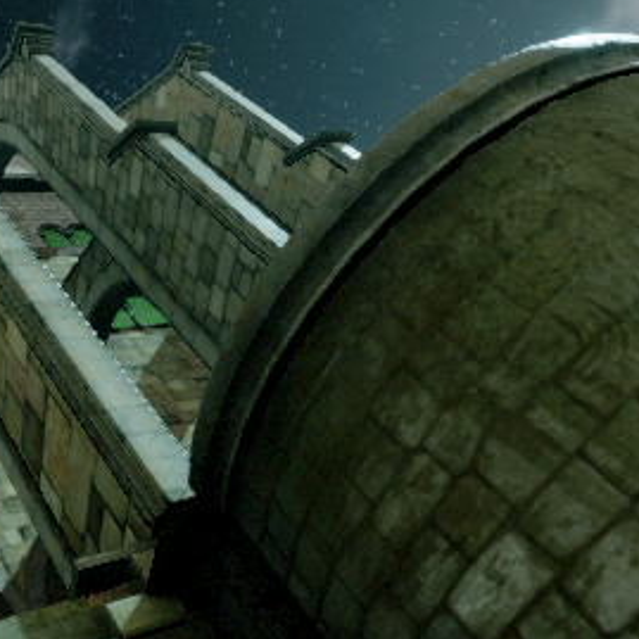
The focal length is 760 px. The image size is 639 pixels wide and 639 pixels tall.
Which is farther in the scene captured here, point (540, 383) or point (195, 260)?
point (195, 260)

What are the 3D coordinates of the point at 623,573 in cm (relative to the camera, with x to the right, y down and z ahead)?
(146, 124, 368)

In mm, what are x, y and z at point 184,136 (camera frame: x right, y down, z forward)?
(-3814, -4771, 22120)

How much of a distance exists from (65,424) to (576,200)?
5491 millimetres

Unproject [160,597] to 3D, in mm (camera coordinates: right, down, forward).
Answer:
(-1281, 2228, 5728)

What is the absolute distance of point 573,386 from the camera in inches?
166

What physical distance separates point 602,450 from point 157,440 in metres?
4.40

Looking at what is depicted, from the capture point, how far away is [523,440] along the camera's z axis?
4.21 meters

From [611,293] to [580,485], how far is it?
1096mm

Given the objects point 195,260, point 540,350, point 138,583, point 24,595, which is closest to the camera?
point 540,350

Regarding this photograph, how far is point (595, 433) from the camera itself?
4.06 meters

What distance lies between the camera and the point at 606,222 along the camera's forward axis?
4732mm

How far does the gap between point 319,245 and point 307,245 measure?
0.28 ft

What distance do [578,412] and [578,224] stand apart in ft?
3.86

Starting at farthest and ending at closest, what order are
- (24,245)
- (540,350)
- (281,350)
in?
(24,245)
(281,350)
(540,350)

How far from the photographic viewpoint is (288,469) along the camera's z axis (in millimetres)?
5287

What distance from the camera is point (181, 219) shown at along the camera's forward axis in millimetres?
13962

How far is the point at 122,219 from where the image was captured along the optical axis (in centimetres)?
1579

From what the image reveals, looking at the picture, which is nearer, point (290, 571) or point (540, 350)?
point (540, 350)

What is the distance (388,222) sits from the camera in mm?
5241

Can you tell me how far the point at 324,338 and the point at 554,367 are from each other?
1.54 metres

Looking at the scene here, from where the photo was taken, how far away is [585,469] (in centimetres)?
399
